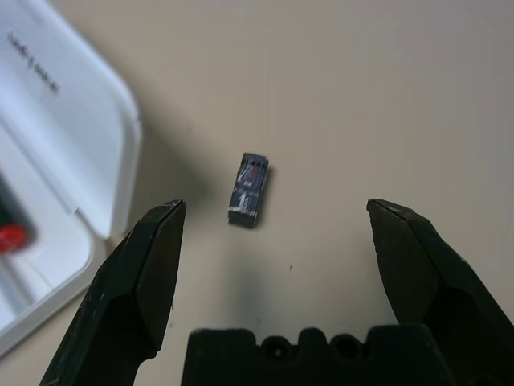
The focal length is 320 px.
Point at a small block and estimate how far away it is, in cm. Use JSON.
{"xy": [248, 190], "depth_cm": 17.9}
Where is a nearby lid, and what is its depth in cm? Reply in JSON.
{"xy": [69, 97], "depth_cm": 14.8}
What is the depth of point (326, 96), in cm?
22.8
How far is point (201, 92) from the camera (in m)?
0.225
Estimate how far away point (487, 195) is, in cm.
19.9
